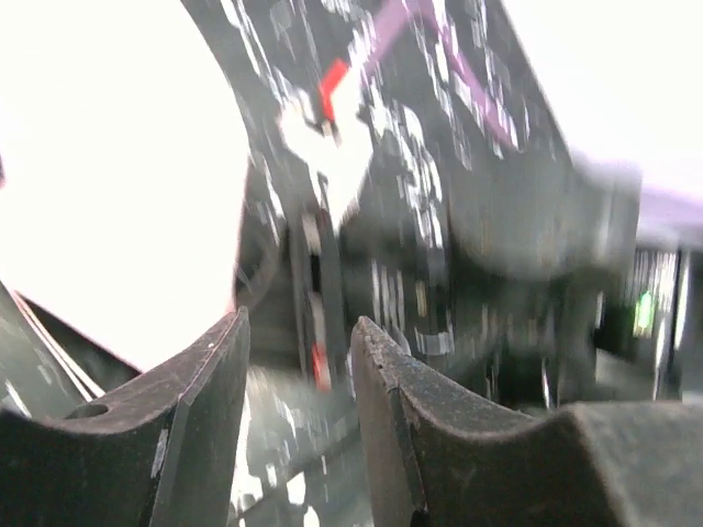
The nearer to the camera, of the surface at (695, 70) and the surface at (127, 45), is the surface at (127, 45).
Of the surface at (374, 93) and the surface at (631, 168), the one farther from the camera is the surface at (631, 168).
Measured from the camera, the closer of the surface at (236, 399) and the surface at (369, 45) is the surface at (236, 399).
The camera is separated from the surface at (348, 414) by 0.368 metres.
